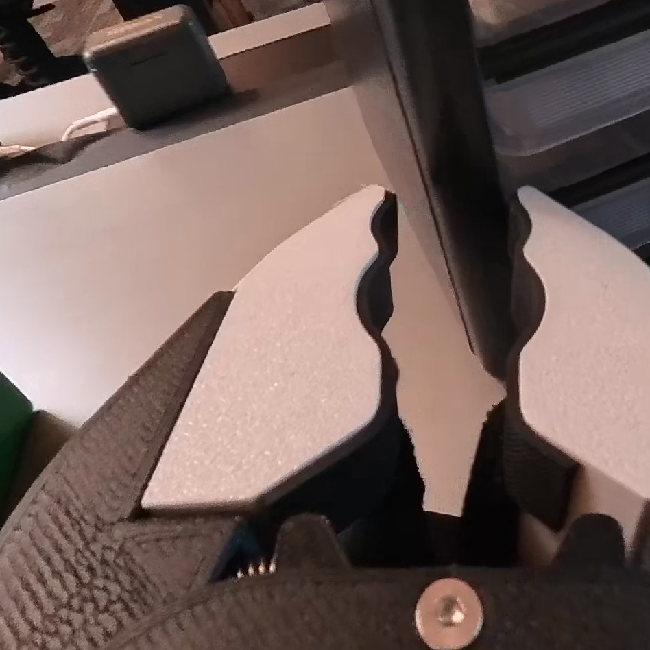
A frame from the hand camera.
Query: What distance is the spot at pixel (169, 431) from the camera at?
(a) 8 cm (b) 30 cm (c) 15 cm
Result: (a)
Query: Which has more distance from the camera: the spot at pixel (629, 460) or the spot at pixel (32, 150)?
(a) the spot at pixel (629, 460) (b) the spot at pixel (32, 150)
Result: (b)
Query: Work out whether the spot at pixel (106, 480) or the spot at pixel (418, 223) is the more distant one.
(a) the spot at pixel (418, 223) (b) the spot at pixel (106, 480)
Result: (a)
Query: Distance of the spot at pixel (185, 282) from camera < 20 cm?
(a) Yes (b) No
Result: (b)
Query: distance the spot at pixel (575, 506) and the spot at pixel (418, 223)
(a) 8 cm (b) 13 cm
Result: (b)
